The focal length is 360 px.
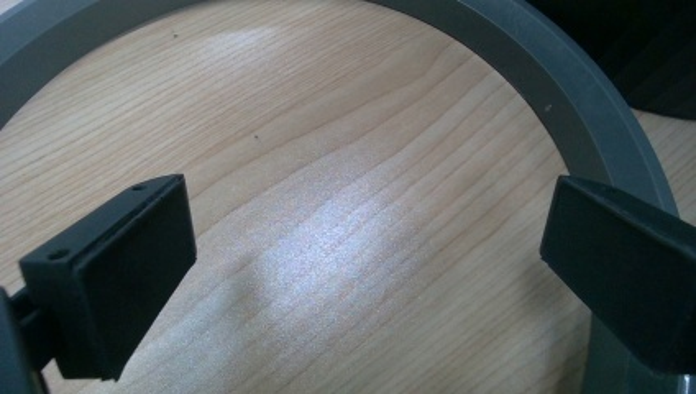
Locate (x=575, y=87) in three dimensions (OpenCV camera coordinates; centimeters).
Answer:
(8.2, -3.9, 12.7)

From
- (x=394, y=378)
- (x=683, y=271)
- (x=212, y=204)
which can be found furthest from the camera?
(x=212, y=204)

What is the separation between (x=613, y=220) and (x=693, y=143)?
0.107 meters

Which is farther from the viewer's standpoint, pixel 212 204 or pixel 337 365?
pixel 212 204

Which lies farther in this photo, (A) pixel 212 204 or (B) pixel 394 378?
(A) pixel 212 204

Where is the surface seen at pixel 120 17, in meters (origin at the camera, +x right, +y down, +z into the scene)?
(-0.102, -0.081, 0.159)

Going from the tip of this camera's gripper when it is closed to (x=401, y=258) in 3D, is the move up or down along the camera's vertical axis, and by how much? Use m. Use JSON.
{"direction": "down", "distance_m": 0.026}

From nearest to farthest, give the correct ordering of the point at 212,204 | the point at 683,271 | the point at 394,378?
the point at 683,271, the point at 394,378, the point at 212,204

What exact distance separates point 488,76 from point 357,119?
2.40 inches

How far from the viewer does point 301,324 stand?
11.3 cm

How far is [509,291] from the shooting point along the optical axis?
117mm

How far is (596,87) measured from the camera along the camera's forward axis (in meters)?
0.123

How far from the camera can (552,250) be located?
3.57 inches

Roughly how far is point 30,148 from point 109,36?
0.060m

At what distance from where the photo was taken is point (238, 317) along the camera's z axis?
0.114 m

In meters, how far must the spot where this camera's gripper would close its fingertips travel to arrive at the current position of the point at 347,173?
0.028

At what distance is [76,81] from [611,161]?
0.694ft

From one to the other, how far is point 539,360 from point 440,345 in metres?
0.030

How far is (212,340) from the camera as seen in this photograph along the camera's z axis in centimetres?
11.1

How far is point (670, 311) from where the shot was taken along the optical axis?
62mm

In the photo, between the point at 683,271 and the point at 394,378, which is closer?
the point at 683,271

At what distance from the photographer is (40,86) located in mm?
150

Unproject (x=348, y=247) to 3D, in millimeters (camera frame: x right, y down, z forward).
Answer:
(0, 17, 123)

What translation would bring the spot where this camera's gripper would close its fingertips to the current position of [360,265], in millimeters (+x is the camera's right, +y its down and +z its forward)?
(0, 28, 13)

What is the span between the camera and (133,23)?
163 mm

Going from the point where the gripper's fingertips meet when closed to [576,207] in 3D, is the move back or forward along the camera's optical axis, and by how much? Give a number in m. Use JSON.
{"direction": "back", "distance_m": 0.026}

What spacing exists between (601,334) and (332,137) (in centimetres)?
11.1
